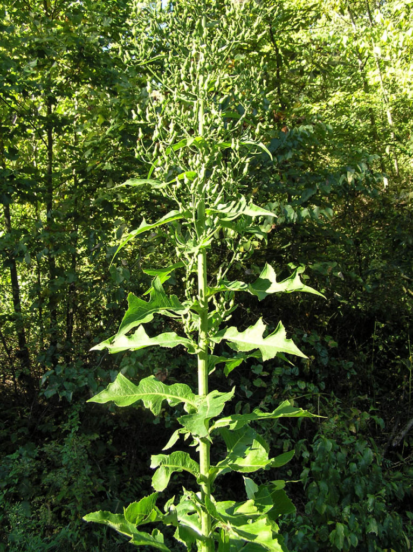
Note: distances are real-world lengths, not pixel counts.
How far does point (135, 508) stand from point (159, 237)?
225 cm

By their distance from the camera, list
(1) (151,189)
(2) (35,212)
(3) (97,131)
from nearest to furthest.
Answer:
(1) (151,189)
(3) (97,131)
(2) (35,212)

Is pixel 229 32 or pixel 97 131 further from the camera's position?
pixel 97 131

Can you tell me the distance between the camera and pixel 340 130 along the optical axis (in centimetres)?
580

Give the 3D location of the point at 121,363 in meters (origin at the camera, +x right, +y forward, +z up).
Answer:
(-0.65, 3.30, -0.67)

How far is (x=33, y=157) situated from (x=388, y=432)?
4.88 m

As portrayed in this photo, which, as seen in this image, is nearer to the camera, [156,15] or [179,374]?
[156,15]

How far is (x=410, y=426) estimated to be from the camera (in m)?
4.18

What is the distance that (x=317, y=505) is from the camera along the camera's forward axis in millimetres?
3008

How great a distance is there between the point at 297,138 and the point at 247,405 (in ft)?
6.99

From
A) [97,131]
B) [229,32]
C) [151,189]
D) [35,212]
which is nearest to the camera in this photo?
[229,32]

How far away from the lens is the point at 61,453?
3.57 m

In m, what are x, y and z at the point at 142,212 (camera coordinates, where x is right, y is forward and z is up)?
(-0.61, 4.10, 0.60)

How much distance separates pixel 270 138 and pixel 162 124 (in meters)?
2.07

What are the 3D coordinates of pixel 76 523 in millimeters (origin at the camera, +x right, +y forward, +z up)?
(-914, 3035, -1734)

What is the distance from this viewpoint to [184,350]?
4.34 meters

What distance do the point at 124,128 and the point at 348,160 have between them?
6.63ft

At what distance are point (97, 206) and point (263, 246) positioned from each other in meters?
1.73

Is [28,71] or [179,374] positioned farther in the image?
[179,374]

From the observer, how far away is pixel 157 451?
4074 mm

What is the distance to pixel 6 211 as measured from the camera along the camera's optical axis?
4.34 m

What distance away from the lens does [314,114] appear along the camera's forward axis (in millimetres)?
6004

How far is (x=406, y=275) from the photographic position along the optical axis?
4.36 metres
